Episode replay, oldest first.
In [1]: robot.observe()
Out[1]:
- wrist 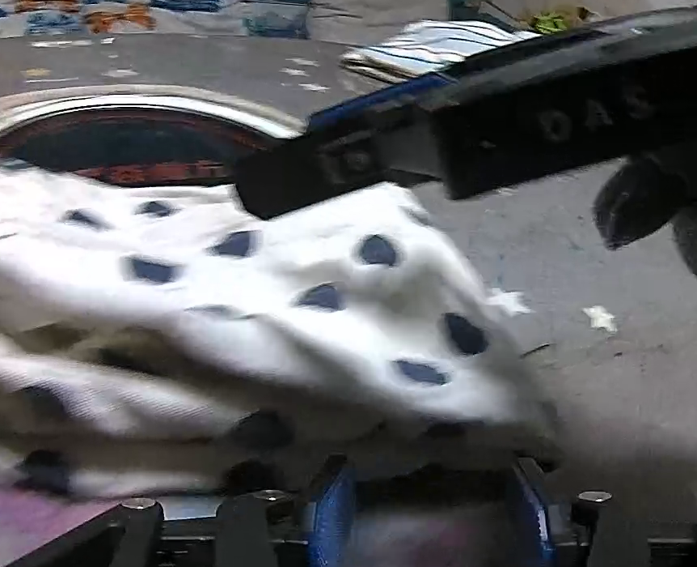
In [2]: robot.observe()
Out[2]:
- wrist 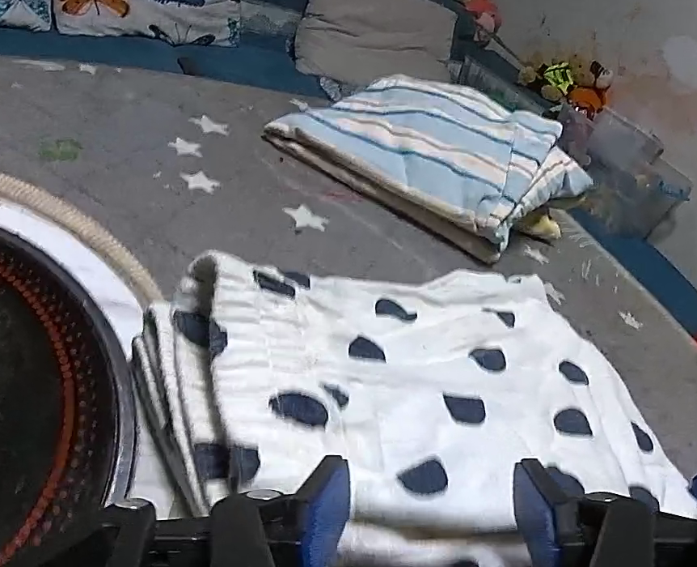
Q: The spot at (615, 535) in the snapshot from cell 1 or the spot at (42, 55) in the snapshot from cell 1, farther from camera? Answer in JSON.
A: {"estimate": "spot at (42, 55) in the snapshot from cell 1"}
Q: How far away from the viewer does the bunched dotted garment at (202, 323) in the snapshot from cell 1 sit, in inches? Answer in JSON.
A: {"estimate_in": 6.2}
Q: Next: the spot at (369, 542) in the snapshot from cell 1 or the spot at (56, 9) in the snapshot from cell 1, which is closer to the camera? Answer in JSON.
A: {"estimate": "spot at (369, 542) in the snapshot from cell 1"}
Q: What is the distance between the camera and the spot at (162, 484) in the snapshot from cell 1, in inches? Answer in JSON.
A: {"estimate_in": 6.7}
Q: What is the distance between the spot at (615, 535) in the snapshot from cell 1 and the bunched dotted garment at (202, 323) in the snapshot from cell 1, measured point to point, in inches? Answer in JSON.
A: {"estimate_in": 4.5}
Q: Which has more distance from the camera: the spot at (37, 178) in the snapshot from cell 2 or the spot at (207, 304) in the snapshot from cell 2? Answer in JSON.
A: {"estimate": "spot at (37, 178) in the snapshot from cell 2"}
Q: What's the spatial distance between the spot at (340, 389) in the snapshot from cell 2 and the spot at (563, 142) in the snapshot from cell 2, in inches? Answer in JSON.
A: {"estimate_in": 69.1}
